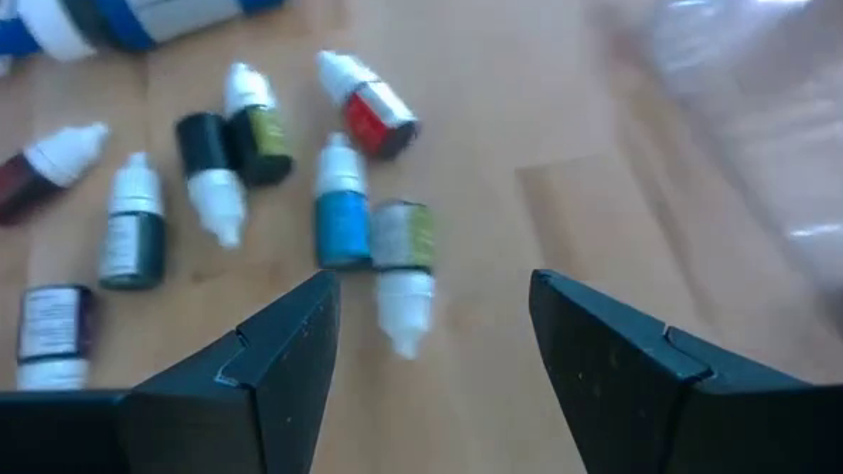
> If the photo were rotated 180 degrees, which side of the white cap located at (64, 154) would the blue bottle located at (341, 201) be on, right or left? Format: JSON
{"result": "left"}
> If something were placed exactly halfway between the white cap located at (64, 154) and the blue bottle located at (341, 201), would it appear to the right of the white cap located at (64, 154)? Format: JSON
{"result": "yes"}
